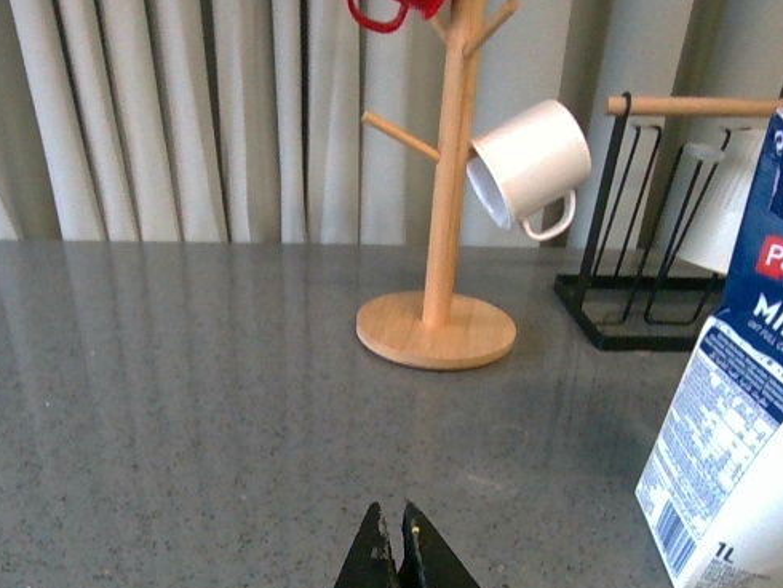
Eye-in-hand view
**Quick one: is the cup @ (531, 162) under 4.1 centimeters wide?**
No

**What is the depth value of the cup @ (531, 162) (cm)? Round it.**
43 centimeters

